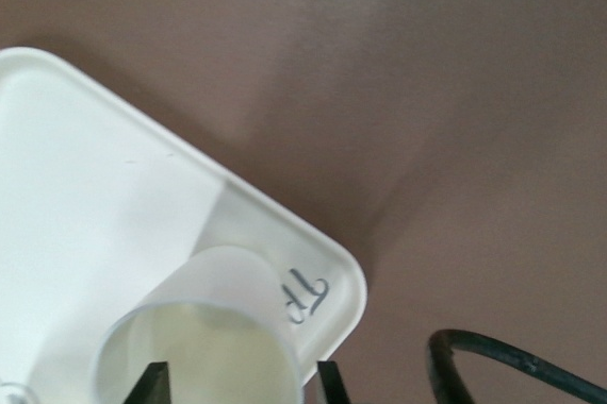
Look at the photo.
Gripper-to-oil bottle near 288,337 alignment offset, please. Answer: not in the image
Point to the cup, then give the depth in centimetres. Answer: 234,291, 14.9 cm
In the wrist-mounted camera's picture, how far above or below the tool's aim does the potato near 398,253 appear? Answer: potato not visible
